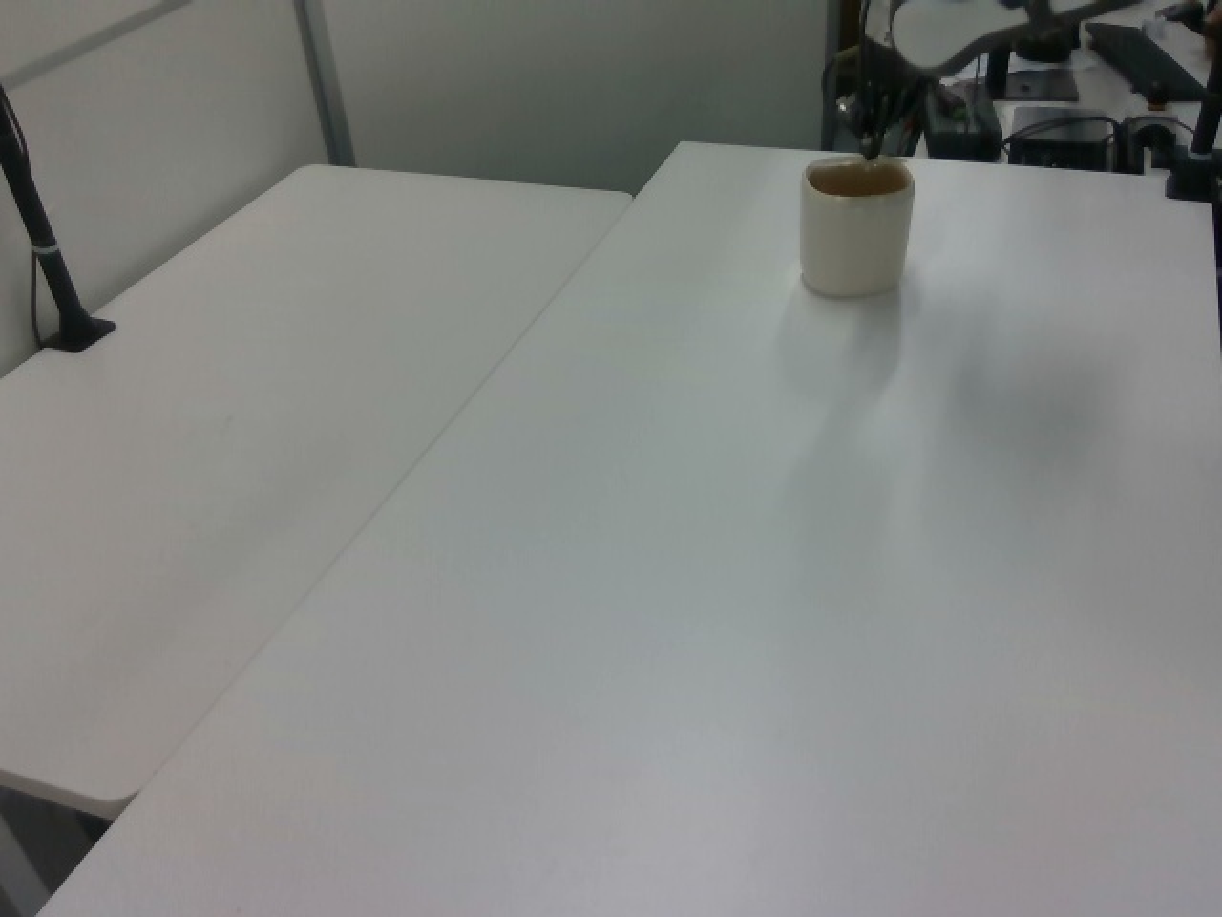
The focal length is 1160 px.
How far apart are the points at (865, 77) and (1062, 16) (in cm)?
30.9
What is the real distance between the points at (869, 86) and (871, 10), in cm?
9.9
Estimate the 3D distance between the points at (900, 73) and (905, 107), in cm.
9.8
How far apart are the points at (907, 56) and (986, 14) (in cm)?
8.7
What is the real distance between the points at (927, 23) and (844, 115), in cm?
24.5
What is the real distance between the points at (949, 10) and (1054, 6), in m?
0.094
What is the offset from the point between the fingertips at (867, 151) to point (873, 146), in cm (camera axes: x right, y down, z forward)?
0.2, -0.1, -2.3
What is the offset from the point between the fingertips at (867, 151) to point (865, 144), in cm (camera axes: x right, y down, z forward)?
-0.8, -0.2, -2.6
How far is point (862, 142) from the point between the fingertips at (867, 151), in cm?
2.8
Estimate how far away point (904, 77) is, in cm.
125.8
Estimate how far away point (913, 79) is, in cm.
126.8
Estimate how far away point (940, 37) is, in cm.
105.7
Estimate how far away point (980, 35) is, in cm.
103.9
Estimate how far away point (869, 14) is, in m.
1.208
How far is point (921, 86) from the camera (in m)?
1.332
